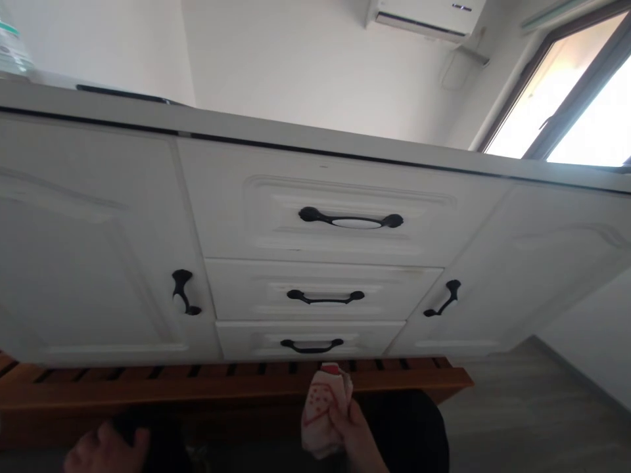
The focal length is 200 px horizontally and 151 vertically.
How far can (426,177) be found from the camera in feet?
0.76

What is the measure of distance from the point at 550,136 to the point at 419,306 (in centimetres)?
194.4

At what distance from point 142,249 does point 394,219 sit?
0.35m

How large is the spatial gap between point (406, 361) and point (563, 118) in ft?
6.76

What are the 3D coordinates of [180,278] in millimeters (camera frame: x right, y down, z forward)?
(-203, 83, 326)

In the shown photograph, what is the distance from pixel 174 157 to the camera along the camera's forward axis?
0.22m

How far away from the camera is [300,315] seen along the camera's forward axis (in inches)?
16.29

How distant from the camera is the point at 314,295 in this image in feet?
1.23

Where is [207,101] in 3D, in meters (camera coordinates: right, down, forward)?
(-0.885, -1.494, 1.727)

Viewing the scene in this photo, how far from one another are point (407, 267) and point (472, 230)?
12.5cm

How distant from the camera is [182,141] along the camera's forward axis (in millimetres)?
208

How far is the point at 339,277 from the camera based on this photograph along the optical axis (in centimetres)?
35.0

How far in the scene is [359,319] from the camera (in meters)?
0.44

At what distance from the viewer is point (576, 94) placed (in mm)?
1080

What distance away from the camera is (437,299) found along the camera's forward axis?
0.40 m

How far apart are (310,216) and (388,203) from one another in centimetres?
10.1

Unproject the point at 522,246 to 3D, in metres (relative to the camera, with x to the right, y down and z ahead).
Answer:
(0.343, 0.022, 0.315)

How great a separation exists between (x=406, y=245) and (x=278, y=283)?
8.81 inches
